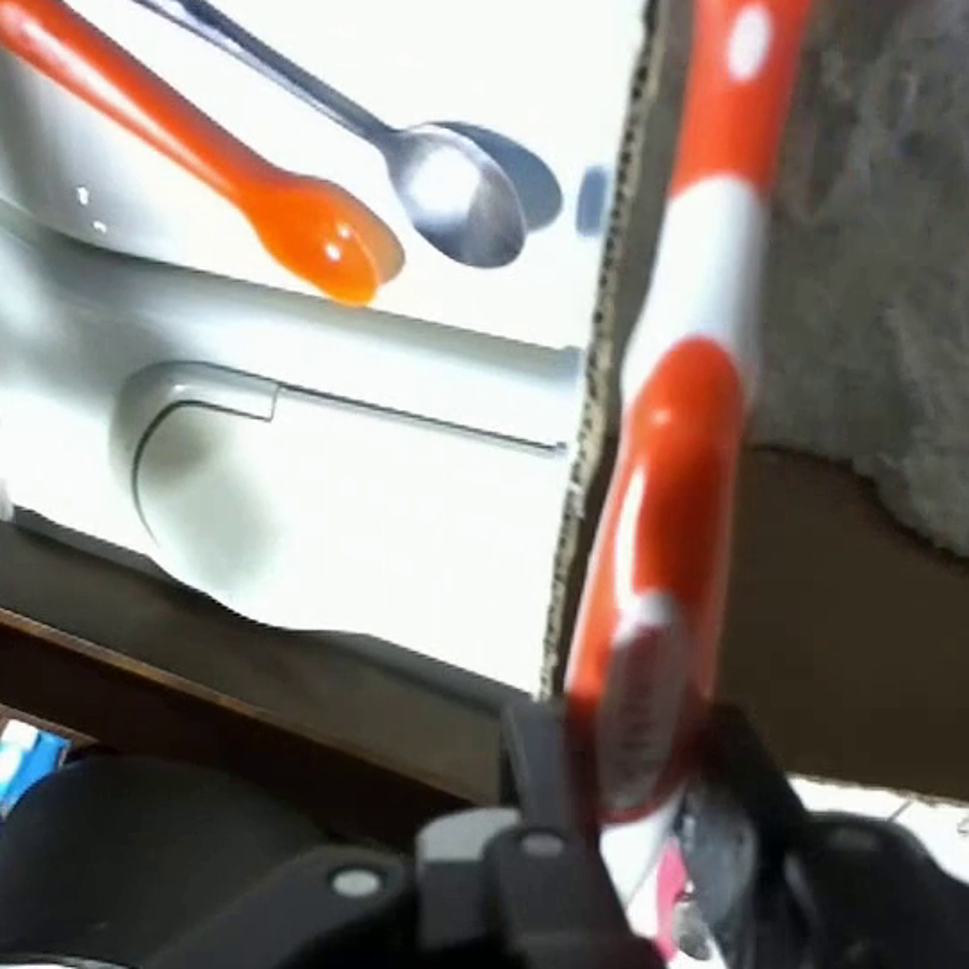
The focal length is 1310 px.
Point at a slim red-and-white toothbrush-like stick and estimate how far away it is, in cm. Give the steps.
Location: (680, 463)
Edge pixels: (628, 390), (750, 408)
Apparent span = √((750 - 628)² + (408 - 390)²) = 123 px
True span ≈ 1.3 cm
Distance from the camera = focal length × true span / apparent span = 1310 × 1.3 / 123 = 13.8 cm
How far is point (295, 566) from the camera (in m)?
0.584
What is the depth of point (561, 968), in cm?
10.0
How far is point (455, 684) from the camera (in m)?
0.644
